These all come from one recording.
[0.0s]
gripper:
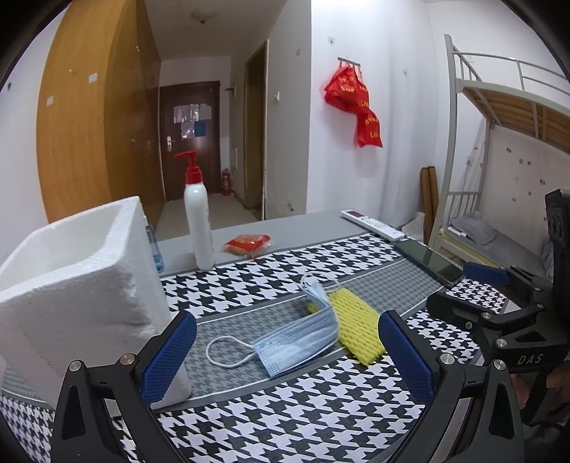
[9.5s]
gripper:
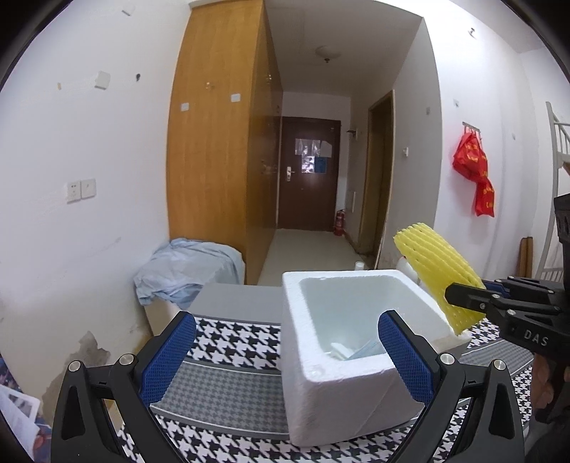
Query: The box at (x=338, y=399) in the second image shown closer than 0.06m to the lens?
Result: no
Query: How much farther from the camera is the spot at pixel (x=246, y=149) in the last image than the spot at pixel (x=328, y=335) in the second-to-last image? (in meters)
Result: 1.03m
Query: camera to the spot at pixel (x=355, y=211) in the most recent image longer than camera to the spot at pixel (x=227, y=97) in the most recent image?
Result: yes
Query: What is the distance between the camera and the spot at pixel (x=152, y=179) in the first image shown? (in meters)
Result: 2.30m
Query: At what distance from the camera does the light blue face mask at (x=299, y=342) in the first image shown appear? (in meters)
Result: 0.21m
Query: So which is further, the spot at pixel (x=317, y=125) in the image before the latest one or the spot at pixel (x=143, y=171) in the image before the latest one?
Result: the spot at pixel (x=143, y=171) in the image before the latest one
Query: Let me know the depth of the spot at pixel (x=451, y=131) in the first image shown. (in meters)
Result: 0.89m
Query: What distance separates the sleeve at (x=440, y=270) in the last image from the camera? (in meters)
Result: 0.16m
